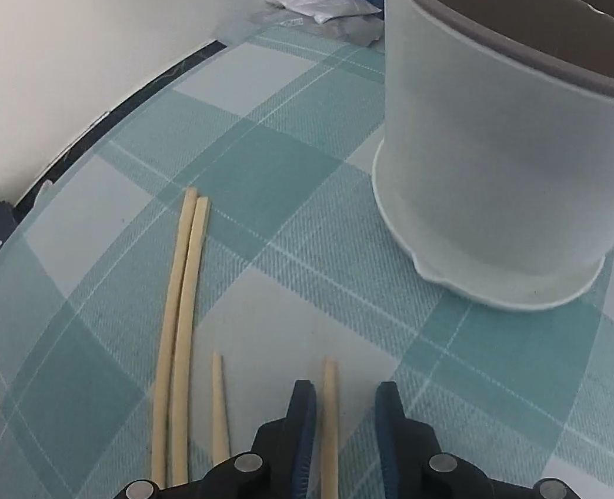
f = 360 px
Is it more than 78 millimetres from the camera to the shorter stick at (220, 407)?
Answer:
Yes
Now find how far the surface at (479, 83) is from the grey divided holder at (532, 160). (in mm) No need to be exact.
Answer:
A string stretched from the grey divided holder at (532, 160) to the surface at (479, 83) would measure 21 millimetres.
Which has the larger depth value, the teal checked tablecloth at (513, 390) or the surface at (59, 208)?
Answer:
Depth comparison of the teal checked tablecloth at (513, 390) and the surface at (59, 208): the farther is the surface at (59, 208).
